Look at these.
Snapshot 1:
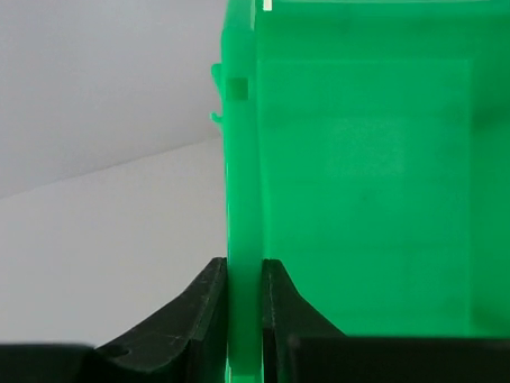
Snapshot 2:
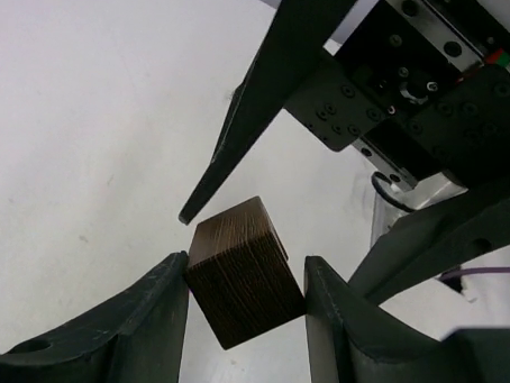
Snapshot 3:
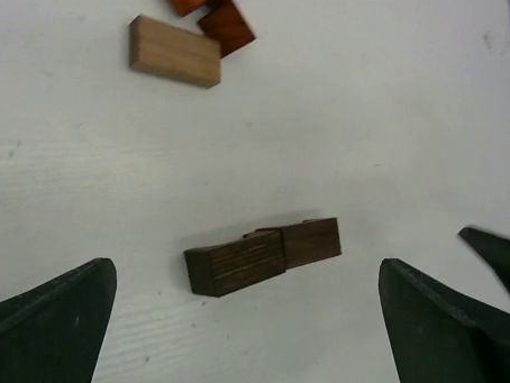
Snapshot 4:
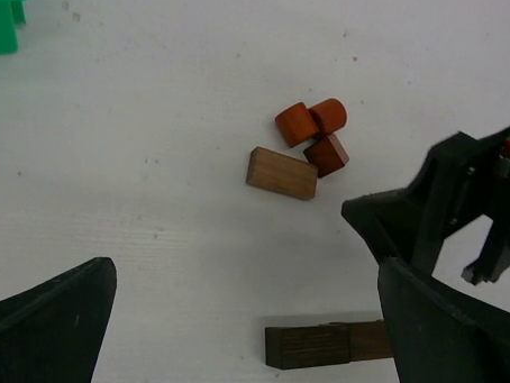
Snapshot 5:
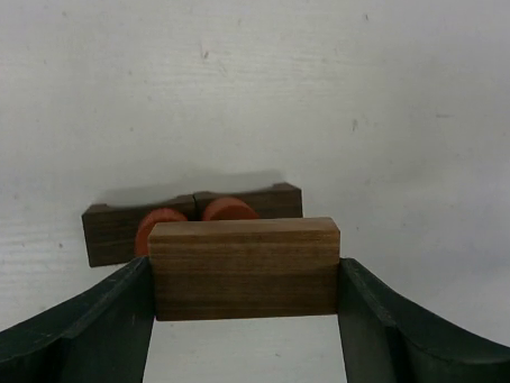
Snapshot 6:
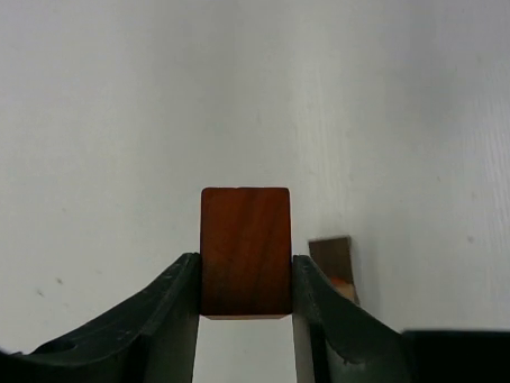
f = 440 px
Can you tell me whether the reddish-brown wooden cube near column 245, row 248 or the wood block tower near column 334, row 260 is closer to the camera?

The reddish-brown wooden cube.

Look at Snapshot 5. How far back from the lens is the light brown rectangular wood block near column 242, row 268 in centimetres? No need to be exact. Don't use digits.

Fourteen centimetres.

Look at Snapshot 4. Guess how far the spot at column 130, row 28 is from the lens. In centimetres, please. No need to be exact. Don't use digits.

Thirty-seven centimetres.

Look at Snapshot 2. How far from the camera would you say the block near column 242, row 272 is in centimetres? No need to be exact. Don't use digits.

Fifteen centimetres.

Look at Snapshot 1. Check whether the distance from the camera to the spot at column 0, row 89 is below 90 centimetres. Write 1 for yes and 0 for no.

1

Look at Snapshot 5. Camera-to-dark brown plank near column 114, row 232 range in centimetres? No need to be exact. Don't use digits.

Twenty-three centimetres.

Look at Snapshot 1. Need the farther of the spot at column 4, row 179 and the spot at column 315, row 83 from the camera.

The spot at column 4, row 179.

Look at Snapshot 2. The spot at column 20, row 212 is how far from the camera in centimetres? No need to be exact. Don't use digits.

Thirty-seven centimetres.

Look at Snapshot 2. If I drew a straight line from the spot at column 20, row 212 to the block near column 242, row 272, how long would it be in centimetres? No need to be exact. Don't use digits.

Thirty centimetres.

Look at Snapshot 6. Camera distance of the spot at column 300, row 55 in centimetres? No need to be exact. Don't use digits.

Forty-one centimetres.

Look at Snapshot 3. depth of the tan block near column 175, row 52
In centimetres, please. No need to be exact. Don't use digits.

Twenty-eight centimetres.

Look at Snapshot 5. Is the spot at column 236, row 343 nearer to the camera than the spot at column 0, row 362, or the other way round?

The spot at column 0, row 362.

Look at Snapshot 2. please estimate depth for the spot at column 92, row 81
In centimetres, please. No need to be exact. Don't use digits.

Forty-eight centimetres.

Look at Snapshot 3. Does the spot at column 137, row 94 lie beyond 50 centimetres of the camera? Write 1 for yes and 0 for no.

0

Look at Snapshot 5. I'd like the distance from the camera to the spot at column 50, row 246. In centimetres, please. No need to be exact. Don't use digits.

Twenty-six centimetres.

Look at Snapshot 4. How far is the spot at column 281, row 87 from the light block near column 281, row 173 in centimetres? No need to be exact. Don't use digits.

Nine centimetres.

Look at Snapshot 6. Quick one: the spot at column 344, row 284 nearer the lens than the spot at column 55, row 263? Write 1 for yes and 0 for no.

1

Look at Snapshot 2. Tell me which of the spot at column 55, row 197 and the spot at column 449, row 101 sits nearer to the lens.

The spot at column 449, row 101.

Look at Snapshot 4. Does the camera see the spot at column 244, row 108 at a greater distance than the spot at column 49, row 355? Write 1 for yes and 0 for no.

1

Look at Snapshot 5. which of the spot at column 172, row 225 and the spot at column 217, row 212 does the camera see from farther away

The spot at column 217, row 212.

